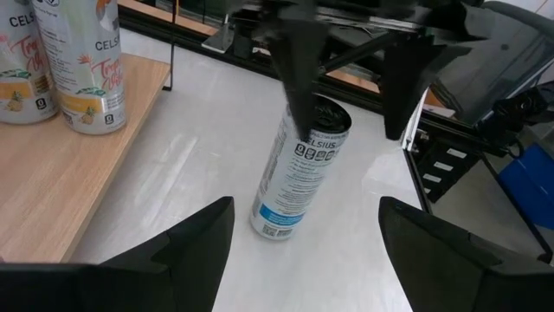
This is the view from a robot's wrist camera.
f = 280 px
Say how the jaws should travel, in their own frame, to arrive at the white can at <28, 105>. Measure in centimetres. Left by 24.1 cm, then up by 1.5 cm, then forward by 15.8 cm.
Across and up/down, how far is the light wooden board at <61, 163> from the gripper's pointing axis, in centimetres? Left by 20.8 cm, then down by 3.4 cm.
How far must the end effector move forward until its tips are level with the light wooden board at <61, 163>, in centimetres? About 13.7 cm.
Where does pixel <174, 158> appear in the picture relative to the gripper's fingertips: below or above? Above.
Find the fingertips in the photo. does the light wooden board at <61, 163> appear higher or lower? Higher.
